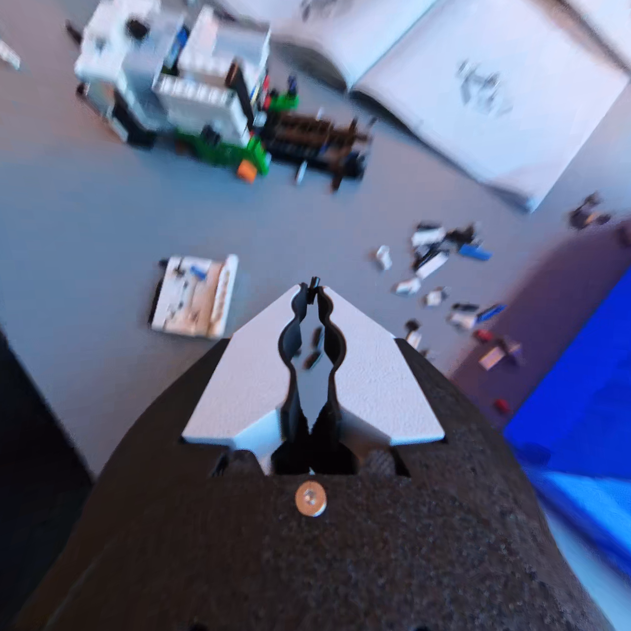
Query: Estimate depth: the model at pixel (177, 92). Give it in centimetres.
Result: approximately 16.7 centimetres
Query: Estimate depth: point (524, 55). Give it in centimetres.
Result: approximately 24.4 centimetres
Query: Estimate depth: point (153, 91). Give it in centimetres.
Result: approximately 17.7 centimetres
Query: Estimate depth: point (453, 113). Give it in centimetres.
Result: approximately 23.2 centimetres
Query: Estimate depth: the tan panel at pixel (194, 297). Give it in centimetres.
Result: approximately 19.8 centimetres
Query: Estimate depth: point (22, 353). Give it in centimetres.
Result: approximately 19.6 centimetres
